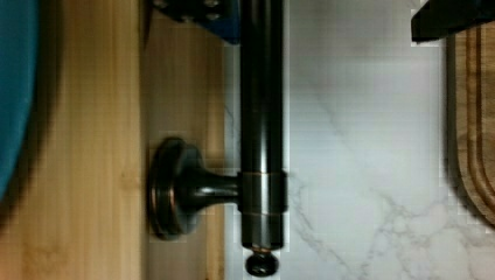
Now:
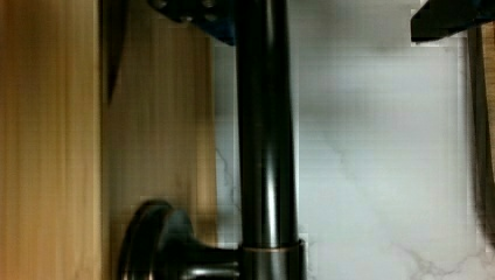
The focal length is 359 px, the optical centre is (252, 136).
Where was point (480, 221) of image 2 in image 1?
[446, 173]
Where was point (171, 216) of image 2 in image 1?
[186, 151]
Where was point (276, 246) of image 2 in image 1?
[265, 172]
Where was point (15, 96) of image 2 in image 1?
[78, 49]
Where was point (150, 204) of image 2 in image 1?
[171, 139]
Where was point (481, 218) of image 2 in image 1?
[448, 171]
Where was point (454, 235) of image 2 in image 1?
[423, 184]
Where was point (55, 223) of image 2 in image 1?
[107, 139]
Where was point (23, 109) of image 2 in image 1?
[85, 58]
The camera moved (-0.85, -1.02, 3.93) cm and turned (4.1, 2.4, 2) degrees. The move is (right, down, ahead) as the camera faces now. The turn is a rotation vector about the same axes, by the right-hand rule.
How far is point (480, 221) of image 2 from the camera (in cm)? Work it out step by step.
In image 1: (446, 173)
Lens distortion: small
Without the rotation = (446, 173) rotated by (-4.1, -2.4, -2) degrees = (430, 192)
Disparity in x = 430 - 480 = -50 px
Pixels from centre = 430 - 252 = 178 px
Depth = (focal length × move right - pixels from centre × move ahead) / disparity = (359 × (-0.85) - 178 × 3.93) / (-50) = (-305.15 - 699.54) / (-50) = -1004.69 / (-50) = 20.1 cm
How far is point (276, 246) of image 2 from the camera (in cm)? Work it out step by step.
In image 1: (265, 172)
Lens distortion: small
Without the rotation = (265, 172) rotated by (-4.1, -2.4, -2) degrees = (252, 198)
Disparity in y = 198 - 246 = -48 px
Pixels from centre = 198 - 136 = 62 px
Depth = (focal length × move down - pixels from centre × move ahead) / disparity = (359 × (-1.02) - 62 × 3.93) / (-48) = (-366.18 - 243.66) / (-48) = -609.84 / (-48) = 12.7 cm
